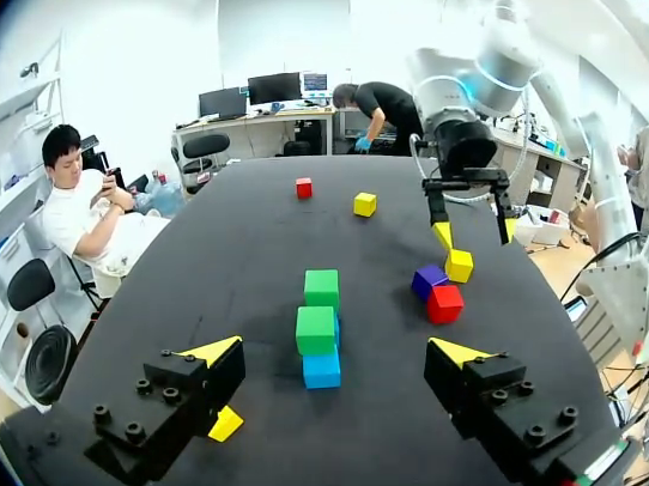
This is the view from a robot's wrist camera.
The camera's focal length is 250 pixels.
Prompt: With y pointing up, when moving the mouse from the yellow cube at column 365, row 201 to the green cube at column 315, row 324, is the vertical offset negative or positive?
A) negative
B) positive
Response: A) negative

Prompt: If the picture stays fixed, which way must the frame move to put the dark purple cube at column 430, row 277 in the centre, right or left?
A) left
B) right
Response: B) right

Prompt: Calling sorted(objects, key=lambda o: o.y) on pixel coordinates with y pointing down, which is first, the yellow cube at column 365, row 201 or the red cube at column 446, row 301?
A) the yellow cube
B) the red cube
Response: A) the yellow cube

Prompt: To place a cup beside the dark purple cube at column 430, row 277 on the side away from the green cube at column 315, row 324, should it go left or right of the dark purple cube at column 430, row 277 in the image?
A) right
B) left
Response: A) right

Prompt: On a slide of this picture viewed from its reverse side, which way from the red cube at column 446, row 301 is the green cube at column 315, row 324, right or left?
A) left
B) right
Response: B) right

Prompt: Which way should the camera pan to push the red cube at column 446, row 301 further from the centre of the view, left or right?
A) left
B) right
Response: A) left

